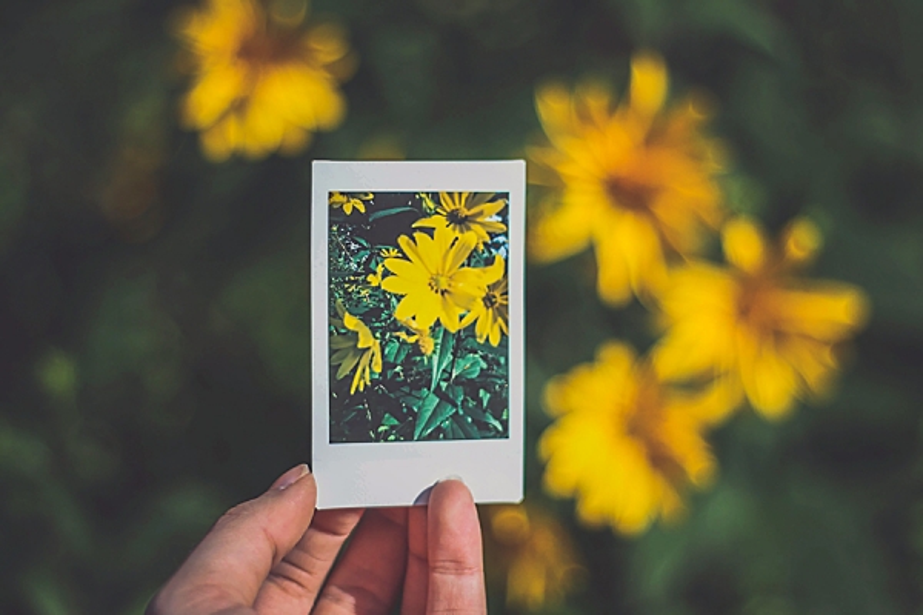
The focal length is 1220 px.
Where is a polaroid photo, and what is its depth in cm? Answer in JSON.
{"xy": [416, 329], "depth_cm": 31.8}
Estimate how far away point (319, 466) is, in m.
0.32
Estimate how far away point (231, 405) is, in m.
0.32
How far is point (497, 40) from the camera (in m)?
0.32
